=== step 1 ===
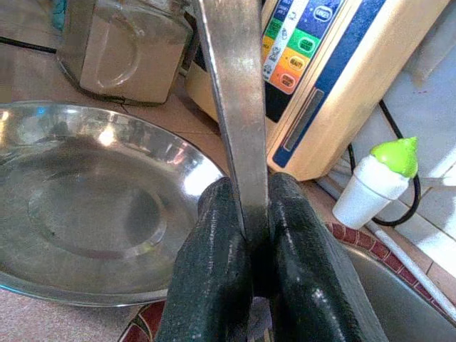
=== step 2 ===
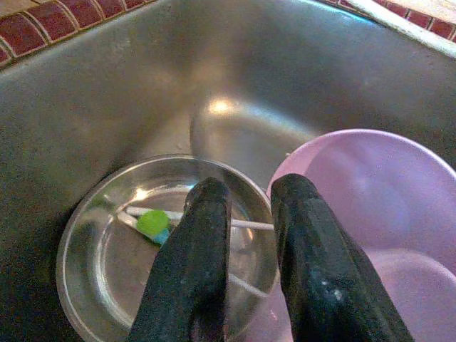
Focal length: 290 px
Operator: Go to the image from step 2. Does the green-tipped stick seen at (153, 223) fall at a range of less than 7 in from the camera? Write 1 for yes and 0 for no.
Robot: 0
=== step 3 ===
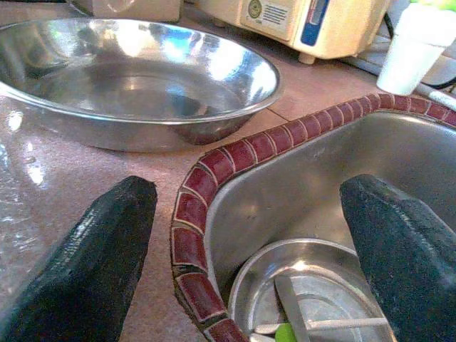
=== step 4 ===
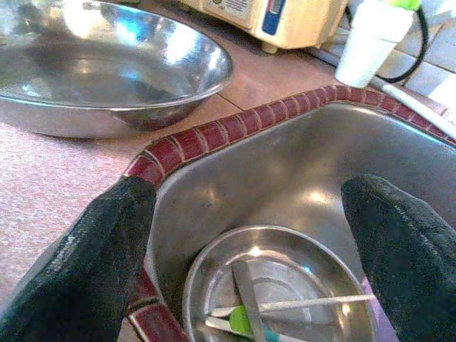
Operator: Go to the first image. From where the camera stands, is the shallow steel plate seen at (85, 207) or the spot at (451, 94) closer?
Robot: the shallow steel plate seen at (85, 207)
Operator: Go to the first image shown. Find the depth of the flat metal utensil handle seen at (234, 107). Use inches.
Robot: 2.2 in
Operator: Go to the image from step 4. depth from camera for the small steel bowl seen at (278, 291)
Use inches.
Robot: 10.2 in
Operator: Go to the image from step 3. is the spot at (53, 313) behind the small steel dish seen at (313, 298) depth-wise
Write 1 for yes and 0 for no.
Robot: 0
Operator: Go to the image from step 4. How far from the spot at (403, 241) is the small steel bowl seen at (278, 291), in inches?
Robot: 8.4 in
